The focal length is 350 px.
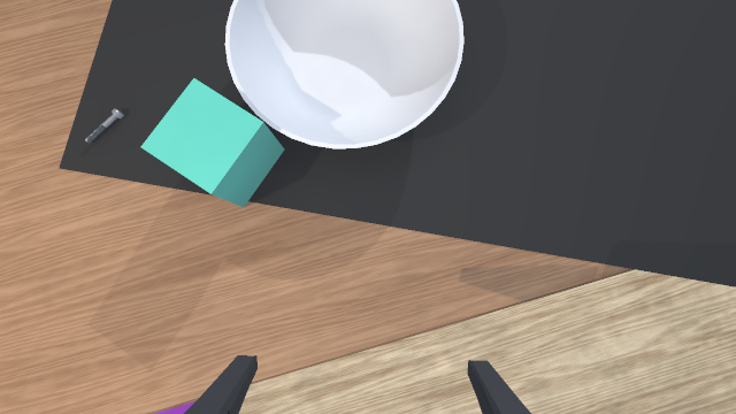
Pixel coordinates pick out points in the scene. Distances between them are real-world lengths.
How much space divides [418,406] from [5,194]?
0.820 metres

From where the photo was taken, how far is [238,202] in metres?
0.251

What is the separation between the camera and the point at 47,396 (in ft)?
0.803

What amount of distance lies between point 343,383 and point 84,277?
684 mm

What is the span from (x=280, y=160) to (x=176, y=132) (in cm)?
7.4

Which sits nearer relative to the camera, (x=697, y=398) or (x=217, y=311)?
(x=217, y=311)

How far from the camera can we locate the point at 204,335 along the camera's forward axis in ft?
0.821

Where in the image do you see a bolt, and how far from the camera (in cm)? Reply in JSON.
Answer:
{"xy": [105, 124], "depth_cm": 26.8}

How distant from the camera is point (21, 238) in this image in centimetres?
26.1

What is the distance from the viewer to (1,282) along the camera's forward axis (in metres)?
0.257

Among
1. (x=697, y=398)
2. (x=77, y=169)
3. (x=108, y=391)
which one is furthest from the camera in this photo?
(x=697, y=398)

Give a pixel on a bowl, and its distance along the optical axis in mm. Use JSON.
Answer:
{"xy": [344, 64], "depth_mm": 276}

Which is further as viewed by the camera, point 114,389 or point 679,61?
point 679,61

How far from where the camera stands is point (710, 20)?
285 millimetres

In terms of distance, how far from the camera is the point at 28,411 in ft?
0.799

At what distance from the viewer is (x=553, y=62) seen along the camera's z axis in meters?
0.280

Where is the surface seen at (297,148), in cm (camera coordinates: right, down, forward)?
(-5.5, -4.5, 27.0)

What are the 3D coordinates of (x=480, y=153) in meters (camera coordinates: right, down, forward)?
(0.087, -0.041, 0.269)

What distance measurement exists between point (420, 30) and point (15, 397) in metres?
0.396

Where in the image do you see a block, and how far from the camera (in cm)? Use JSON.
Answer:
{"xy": [215, 144], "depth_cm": 21.4}
